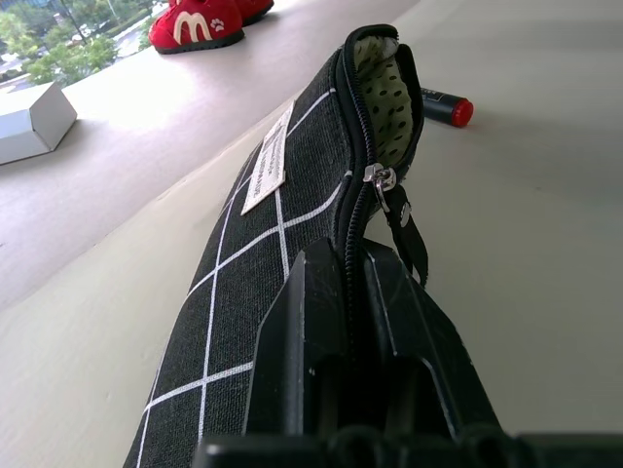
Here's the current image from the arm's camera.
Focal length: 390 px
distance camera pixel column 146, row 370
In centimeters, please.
16.4 cm
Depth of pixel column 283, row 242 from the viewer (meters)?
0.117 m
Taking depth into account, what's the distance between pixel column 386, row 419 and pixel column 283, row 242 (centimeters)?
6.4 cm
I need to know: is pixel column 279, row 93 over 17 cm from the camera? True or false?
true
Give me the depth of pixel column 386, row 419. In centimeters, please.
6.3 cm
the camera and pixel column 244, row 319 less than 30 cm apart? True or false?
true
